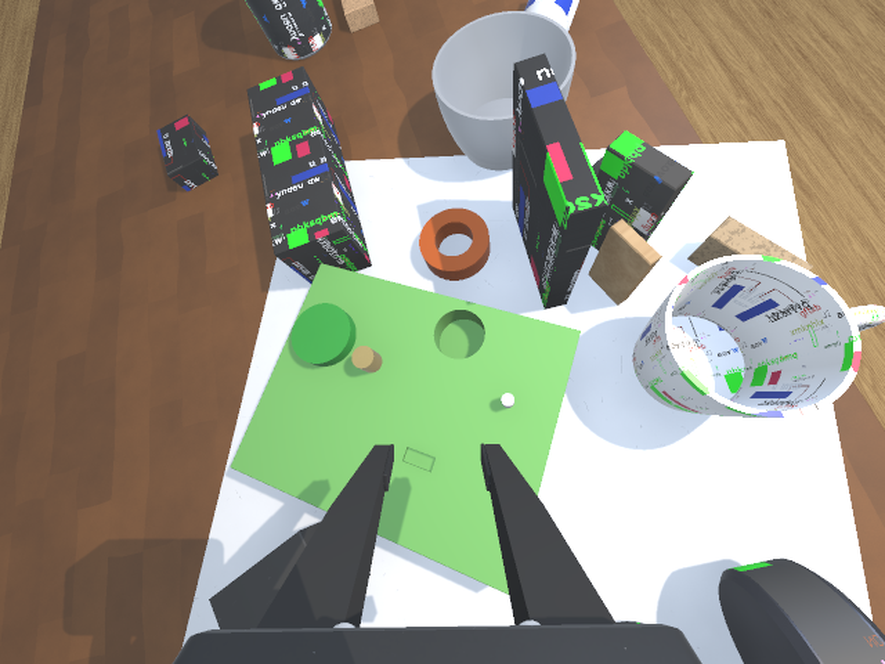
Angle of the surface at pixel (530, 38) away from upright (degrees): 5
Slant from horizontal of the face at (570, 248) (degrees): 90
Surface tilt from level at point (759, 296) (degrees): 85
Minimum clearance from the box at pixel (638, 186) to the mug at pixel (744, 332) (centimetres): 4
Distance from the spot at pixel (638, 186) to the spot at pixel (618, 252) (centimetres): 4
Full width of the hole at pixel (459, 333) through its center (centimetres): 4
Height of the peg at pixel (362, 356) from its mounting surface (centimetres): 2
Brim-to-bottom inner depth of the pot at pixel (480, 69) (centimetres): 7
